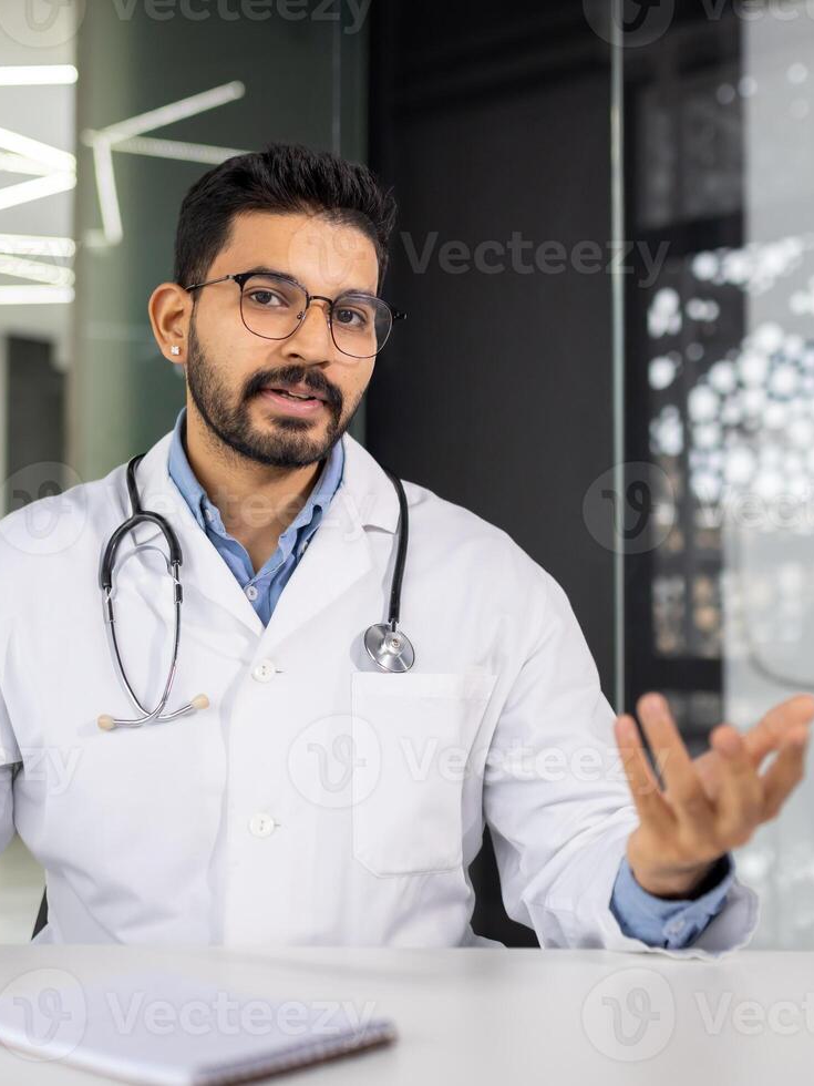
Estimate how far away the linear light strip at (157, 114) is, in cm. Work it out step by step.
Endpoints: (84, 142), (244, 88)
Physical span ≈ 37.7 cm
Span in pixels = √((244 − 84)² + (142 − 88)²) = 169 px
Focal length ≈ 1280 px
Distance = focal length × physical span / span in pixels = 1280 × 37.7 / 169 = 285.5 cm
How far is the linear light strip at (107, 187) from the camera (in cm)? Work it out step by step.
Endpoints: (101, 142), (114, 245)
Physical span ≈ 22.4 cm
Span in pixels = √((114 − 101)² + (245 − 142)²) = 104 px
Distance = focal length × physical span / span in pixels = 1280 × 22.4 / 104 = 275.7 cm
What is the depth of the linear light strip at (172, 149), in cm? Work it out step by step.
Endpoints: (113, 145), (248, 150)
Physical span ≈ 30.1 cm
Span in pixels = √((248 − 113)² + (150 − 145)²) = 135 px
Distance = focal length × physical span / span in pixels = 1280 × 30.1 / 135 = 285.4 cm
